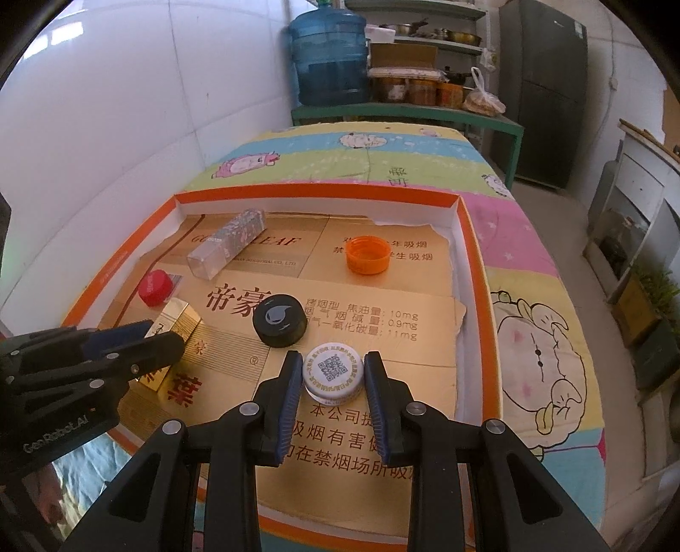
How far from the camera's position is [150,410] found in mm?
118

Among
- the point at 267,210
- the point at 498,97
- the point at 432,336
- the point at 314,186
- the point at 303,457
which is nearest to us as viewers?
the point at 303,457

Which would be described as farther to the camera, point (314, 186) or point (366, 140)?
point (366, 140)

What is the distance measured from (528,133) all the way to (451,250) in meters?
1.854

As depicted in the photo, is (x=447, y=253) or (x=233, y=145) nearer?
(x=447, y=253)

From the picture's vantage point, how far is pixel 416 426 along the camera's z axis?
0.235ft

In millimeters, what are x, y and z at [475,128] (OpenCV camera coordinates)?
(1014, -1177, 1435)

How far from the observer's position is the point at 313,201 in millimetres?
224

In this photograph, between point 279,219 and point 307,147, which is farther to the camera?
point 307,147

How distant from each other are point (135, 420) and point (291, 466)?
0.340ft

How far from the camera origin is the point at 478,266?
13.4 cm

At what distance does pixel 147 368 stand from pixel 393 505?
5.24 inches

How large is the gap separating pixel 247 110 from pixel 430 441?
28.15 inches

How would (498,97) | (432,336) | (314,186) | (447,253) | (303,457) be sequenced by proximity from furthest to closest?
(498,97), (314,186), (447,253), (432,336), (303,457)

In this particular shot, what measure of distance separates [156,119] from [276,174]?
0.241 meters

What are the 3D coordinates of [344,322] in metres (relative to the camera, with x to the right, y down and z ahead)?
(0.005, 0.018, 0.148)

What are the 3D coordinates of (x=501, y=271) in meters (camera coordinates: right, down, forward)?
(0.128, -0.015, 0.173)

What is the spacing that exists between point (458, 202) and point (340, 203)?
100mm

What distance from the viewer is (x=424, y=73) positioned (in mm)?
616

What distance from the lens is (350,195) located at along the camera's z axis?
0.697 ft

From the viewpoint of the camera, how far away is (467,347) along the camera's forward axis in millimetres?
128

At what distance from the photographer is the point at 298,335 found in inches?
5.53

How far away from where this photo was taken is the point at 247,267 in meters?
0.186
